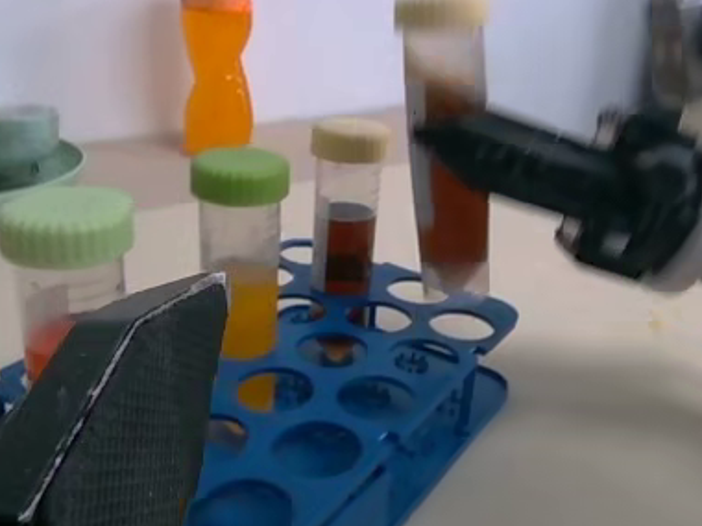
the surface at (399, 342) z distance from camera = 30 cm
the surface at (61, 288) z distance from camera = 21 cm
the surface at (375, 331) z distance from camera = 31 cm
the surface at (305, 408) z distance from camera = 25 cm
